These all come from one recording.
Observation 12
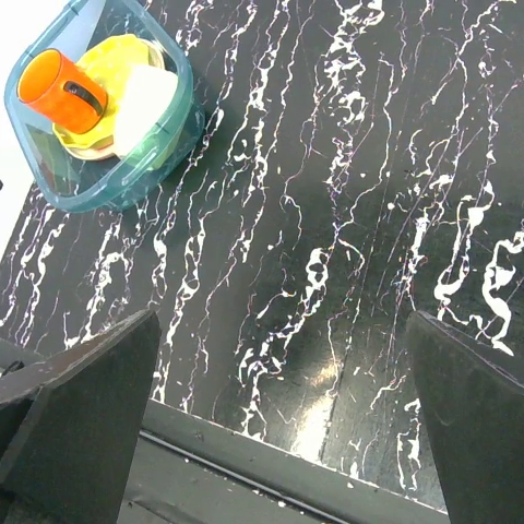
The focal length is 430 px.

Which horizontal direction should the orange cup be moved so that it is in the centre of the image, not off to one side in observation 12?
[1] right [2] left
[1] right
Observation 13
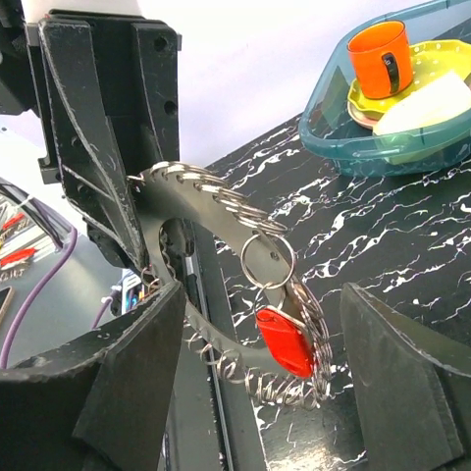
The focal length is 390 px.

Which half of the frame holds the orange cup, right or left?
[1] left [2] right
[2] right
